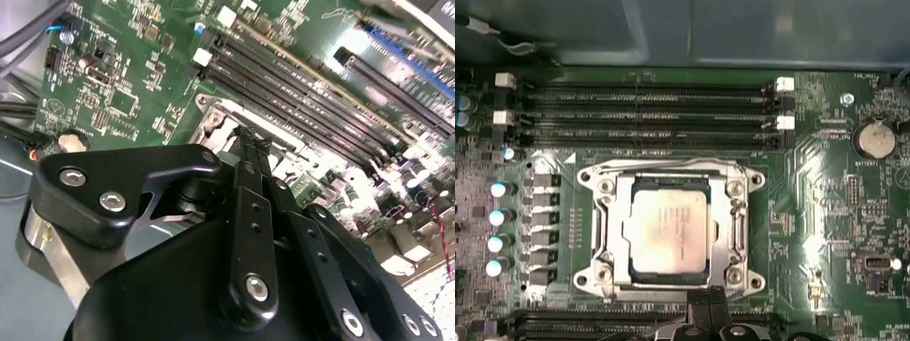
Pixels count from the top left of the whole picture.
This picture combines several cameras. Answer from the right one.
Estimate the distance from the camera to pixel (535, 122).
20.4 cm
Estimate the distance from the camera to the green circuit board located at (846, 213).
20.5 cm
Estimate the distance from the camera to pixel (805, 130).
20.8 cm
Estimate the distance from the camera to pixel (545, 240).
19.6 cm
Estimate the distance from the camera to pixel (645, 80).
20.8 cm
